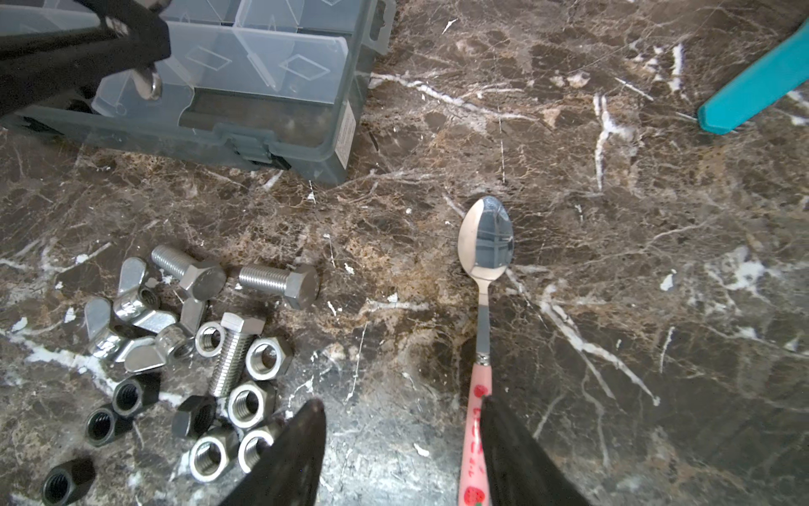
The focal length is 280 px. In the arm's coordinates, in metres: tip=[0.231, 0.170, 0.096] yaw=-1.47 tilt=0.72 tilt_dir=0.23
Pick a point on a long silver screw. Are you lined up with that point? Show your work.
Long silver screw: pixel (296, 285)
Spot straight below the gripper: (417, 372)
Error right in the image ~ -0.072 m
Error up in the image ~ 0.050 m
Image right, in the arm's axes = (cos(yaw), sin(yaw)) = (cos(-1.47), sin(-1.47)) = (0.101, -0.995)
Image up, in the arm's axes = (-sin(yaw), cos(yaw)) = (0.995, 0.101)
Move = error right * image right + error up * image up = -0.072 * (0.101, -0.995) + 0.050 * (0.995, 0.101) = (0.042, 0.077) m
Goal = tip + move = (0.231, 0.170) + (0.042, 0.077) = (0.273, 0.247) m
Distance to move = sqrt(0.042**2 + 0.077**2) = 0.088 m
Lined up (within 0.02 m)? 0.088 >= 0.02, so no
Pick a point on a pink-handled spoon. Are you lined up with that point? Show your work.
Pink-handled spoon: pixel (487, 230)
Spot straight below the gripper: (417, 372)
Error right in the image ~ 0.045 m
Error up in the image ~ 0.080 m
Image right, in the arm's axes = (cos(yaw), sin(yaw)) = (cos(-1.47), sin(-1.47)) = (0.101, -0.995)
Image up, in the arm's axes = (-sin(yaw), cos(yaw)) = (0.995, 0.101)
Move = error right * image right + error up * image up = 0.045 * (0.101, -0.995) + 0.080 * (0.995, 0.101) = (0.084, -0.037) m
Goal = tip + move = (0.231, 0.170) + (0.084, -0.037) = (0.315, 0.133) m
Distance to move = sqrt(0.084**2 + (-0.037)**2) = 0.092 m
Lined up (within 0.02 m)? 0.092 >= 0.02, so no
